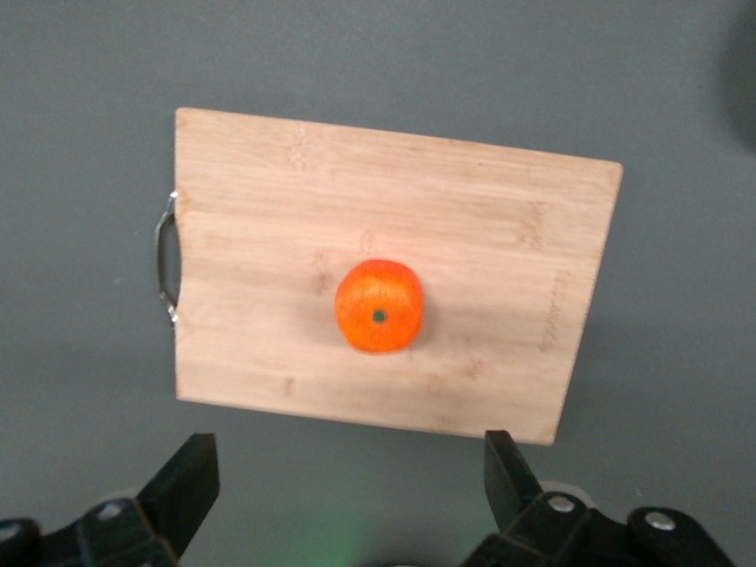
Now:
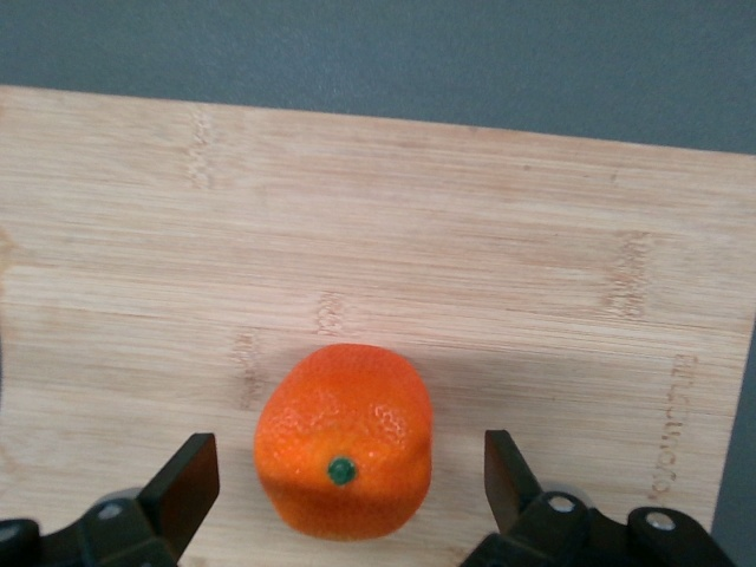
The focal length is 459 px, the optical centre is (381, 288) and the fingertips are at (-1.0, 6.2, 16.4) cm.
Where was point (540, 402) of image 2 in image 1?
[482, 295]
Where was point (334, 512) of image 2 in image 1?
[374, 336]
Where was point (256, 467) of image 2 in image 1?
[335, 317]
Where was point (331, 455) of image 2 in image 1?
[374, 310]
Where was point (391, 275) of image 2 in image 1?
[403, 222]
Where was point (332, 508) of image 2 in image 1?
[373, 334]
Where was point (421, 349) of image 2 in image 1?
[418, 262]
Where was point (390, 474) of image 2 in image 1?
[402, 318]
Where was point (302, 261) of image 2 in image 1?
[354, 213]
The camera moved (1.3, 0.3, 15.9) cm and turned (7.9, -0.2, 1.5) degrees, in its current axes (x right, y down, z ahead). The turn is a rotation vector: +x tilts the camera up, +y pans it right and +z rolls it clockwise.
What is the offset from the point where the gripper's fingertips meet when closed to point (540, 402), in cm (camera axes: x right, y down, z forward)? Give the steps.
Match in image 1: (482, 295)
Lens distortion: small
With the camera's turn undone = (482, 295) rotated by (-7.9, 0.2, -1.5) degrees = (486, 356)
Parallax in x = 486 - 540 = -54 px
Pixels from centre = 486 - 381 = 105 px
Depth = (focal length × move right - pixels from centre × move ahead) / parallax = (459 × 1.3 - 105 × 15.9) / (-54) = (596.7 - 1669.5) / (-54) = -1072.8 / (-54) = 19.9 cm
Right of the camera = (x - centre x) × depth / focal length = (540 - 381) × 19.9 / 459 = 6.9 cm
Down from the camera = (y - centre y) × depth / focal length = (402 - 288) × 19.9 / 459 = 4.9 cm
From the fingertips = (right, down, depth) - fingertips = (6.9, 4.9, 19.9) - (-1.0, 6.2, 16.4) = (7.9, -1.3, 3.5) cm
Between the fingers? no
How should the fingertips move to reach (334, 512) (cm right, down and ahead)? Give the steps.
Match in image 1: (374, 336)
Lens distortion: small
With the camera's turn undone = (374, 336) rotated by (-7.9, 0.2, -1.5) degrees = (378, 401)
Parallax in y = 401 - 512 = -111 px
Pixels from centre = 401 - 288 = 113 px
Depth = (focal length × move down - pixels from centre × move ahead) / parallax = (459 × 0.3 - 113 × 15.9) / (-111) = (137.7 - 1796.7) / (-111) = -1659 / (-111) = 14.9 cm
Right of the camera = (x - centre x) × depth / focal length = (334 - 381) × 14.9 / 459 = -1.5 cm
Down from the camera = (y - centre y) × depth / focal length = (512 - 288) × 14.9 / 459 = 7.3 cm
From the fingertips = (right, down, depth) - fingertips = (-1.5, 7.3, 14.9) - (-1.0, 6.2, 16.4) = (-0.5, 1.1, -1.5) cm
Between the fingers? yes
